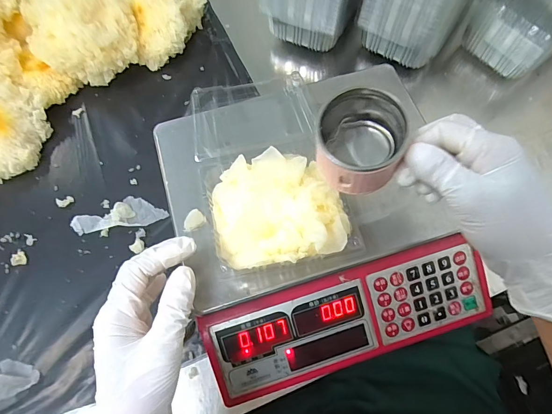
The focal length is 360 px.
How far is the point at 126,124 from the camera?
1.754 ft

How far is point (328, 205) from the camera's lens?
12.23 inches

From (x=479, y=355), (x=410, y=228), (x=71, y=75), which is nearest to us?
(x=410, y=228)

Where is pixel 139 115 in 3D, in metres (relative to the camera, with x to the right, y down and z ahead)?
(-0.208, -0.139, 0.542)

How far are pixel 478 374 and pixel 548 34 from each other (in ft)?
1.666

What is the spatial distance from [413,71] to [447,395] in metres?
0.465

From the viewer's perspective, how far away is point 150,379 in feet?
0.731

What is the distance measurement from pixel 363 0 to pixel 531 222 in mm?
425

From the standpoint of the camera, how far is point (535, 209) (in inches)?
8.56

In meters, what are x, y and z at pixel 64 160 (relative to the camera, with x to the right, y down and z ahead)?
(-0.304, -0.066, 0.513)

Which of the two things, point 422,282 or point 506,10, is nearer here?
point 422,282

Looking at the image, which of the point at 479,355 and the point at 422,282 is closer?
the point at 422,282

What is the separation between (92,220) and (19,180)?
0.135 metres

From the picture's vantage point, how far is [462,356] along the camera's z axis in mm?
448

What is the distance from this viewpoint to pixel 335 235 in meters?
0.300

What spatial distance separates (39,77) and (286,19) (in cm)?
37.8

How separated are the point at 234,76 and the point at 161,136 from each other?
0.220m

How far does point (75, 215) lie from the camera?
1.551 ft

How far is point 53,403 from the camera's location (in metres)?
0.392

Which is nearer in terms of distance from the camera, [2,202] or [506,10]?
[2,202]

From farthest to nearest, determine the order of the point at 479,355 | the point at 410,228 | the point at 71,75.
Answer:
the point at 71,75, the point at 479,355, the point at 410,228

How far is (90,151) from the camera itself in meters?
0.518

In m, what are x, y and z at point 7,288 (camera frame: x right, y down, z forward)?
(-0.331, 0.101, 0.441)
